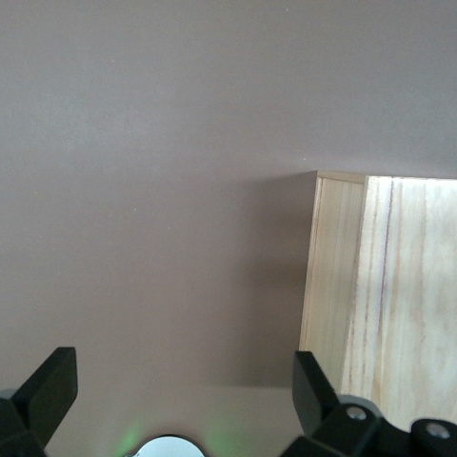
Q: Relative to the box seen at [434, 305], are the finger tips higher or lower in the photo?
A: Lower.
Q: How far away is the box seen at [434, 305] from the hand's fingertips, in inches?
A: 15.8 inches.
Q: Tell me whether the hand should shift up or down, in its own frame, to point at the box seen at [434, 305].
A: Down.
